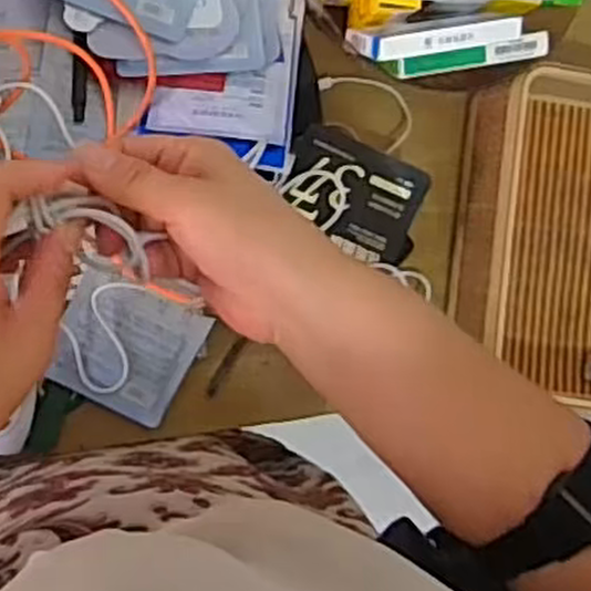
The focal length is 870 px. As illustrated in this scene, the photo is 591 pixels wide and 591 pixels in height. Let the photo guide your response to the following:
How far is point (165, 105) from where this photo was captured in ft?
2.207

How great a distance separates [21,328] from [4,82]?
355 mm

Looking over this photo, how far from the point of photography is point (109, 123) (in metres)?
0.674

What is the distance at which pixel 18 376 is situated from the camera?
341 mm

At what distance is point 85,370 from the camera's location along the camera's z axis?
27.54 inches

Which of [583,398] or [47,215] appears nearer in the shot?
[47,215]

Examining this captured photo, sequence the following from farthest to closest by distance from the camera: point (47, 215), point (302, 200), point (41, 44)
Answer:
point (302, 200) > point (41, 44) > point (47, 215)

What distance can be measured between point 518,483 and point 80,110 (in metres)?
0.450

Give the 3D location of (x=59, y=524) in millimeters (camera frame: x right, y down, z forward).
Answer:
(-118, 114, 433)

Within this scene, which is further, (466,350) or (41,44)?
(41,44)

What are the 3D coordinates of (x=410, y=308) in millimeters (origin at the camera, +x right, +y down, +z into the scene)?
(45, 4, 359)

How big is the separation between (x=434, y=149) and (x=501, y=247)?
5.46 inches

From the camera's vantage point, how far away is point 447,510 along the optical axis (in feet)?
1.252

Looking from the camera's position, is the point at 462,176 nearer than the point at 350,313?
No

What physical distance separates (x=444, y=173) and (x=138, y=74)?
31.0cm

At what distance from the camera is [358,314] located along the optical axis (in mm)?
360

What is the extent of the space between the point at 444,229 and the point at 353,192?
0.129 m

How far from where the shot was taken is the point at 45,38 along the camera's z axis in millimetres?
653

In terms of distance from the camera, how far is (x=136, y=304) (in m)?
0.709

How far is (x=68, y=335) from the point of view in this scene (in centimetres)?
69.0

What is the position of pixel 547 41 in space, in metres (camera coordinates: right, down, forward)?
(0.203, -0.208, 0.730)

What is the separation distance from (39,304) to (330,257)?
0.392 ft

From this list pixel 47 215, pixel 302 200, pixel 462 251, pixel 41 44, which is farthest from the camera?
pixel 462 251
